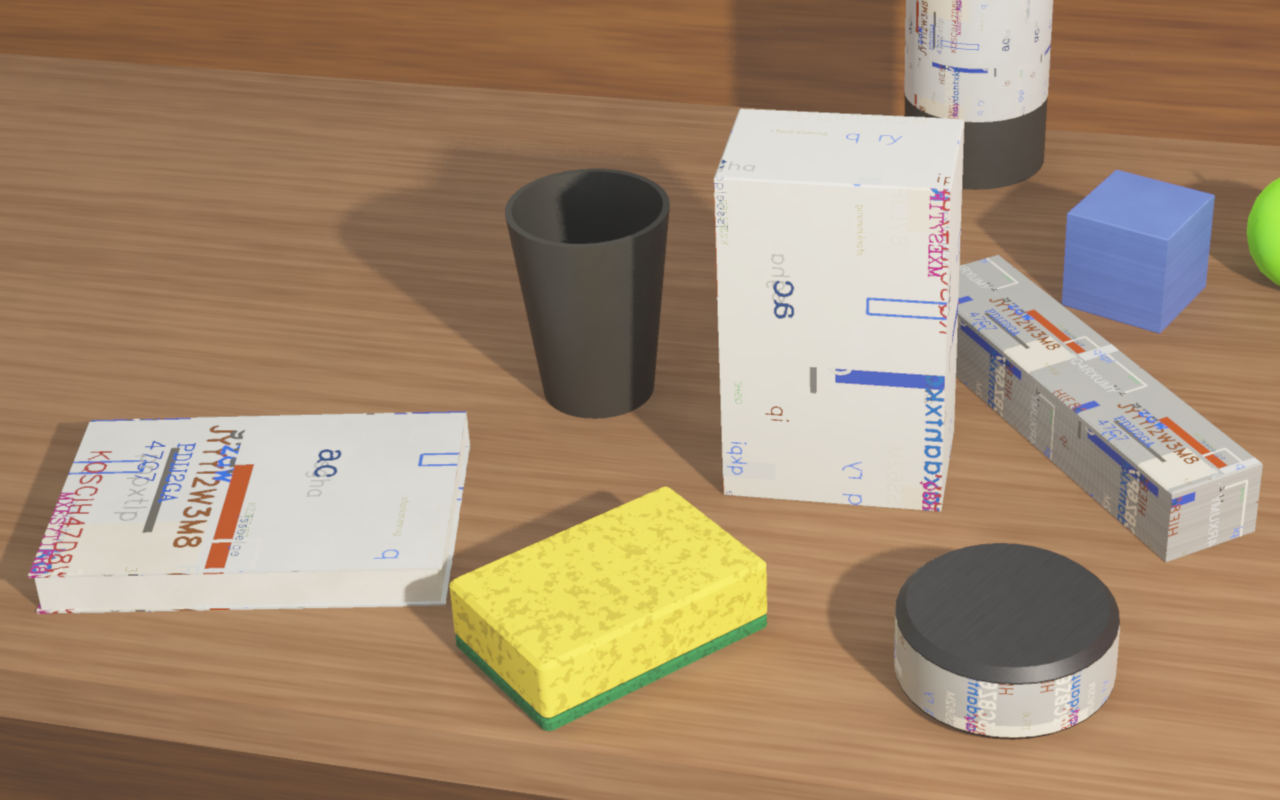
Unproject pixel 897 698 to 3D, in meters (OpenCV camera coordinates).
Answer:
(0.099, 0.115, 0.909)

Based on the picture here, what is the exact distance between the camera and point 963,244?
3.950 feet

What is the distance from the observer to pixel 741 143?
38.07 inches

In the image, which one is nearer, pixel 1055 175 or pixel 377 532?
pixel 377 532

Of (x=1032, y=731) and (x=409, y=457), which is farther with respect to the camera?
(x=409, y=457)

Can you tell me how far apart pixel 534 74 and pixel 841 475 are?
608 millimetres

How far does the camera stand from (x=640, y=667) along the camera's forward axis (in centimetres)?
91.5

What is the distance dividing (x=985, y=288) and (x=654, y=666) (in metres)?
0.282

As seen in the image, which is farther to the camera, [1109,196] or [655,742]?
[1109,196]

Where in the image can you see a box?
(1101, 415)

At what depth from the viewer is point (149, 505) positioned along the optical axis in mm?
1007

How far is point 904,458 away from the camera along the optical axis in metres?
0.998

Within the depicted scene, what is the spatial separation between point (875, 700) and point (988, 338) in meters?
0.219

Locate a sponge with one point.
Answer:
(608,607)

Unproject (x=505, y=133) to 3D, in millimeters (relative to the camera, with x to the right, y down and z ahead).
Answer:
(-76, -151, 1334)

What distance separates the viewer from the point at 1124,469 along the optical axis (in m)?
0.983

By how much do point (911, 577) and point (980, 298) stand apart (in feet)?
0.697

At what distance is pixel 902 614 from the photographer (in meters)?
0.900

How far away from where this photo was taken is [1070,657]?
2.858 feet
